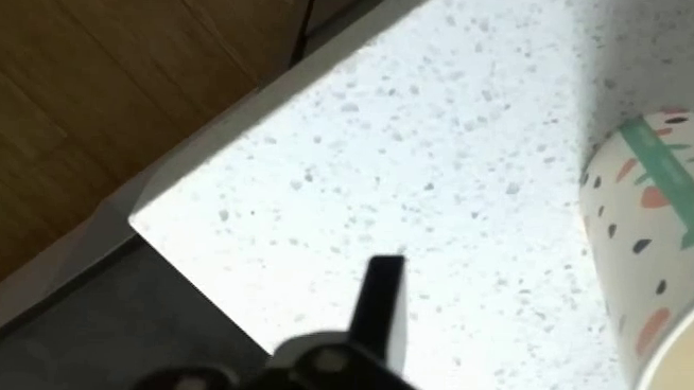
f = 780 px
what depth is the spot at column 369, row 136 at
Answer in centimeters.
Roughly 25.5 cm.
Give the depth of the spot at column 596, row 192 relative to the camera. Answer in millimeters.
Roughly 237 mm.
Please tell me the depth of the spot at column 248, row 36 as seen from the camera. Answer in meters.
Roughly 1.183 m.
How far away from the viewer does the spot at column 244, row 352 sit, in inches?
Roughly 30.0 in.
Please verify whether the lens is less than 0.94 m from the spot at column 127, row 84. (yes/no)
No.
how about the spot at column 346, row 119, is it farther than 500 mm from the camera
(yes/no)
No.
